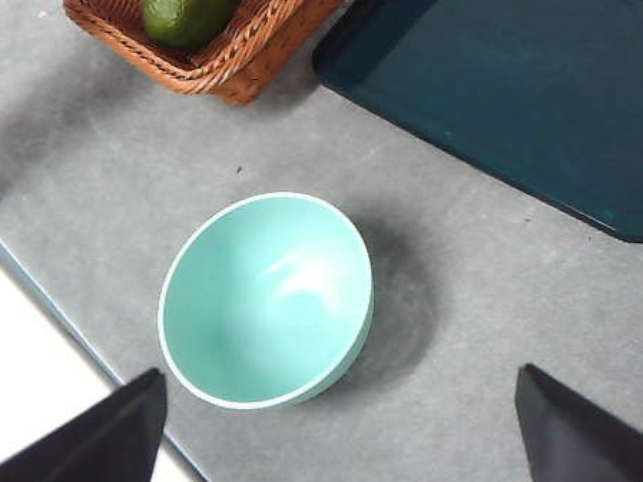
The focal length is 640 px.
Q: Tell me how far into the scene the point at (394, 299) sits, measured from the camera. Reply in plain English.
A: 37.3 cm from the camera.
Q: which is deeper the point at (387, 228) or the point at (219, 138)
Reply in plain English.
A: Looks like the point at (219, 138).
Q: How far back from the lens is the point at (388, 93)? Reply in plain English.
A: That's 43.1 cm.
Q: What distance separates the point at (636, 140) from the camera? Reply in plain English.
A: 35.9 cm, roughly.
